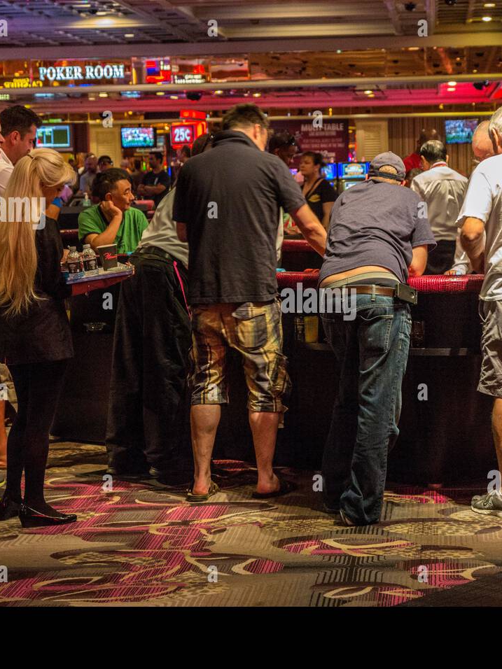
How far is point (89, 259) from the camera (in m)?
4.453
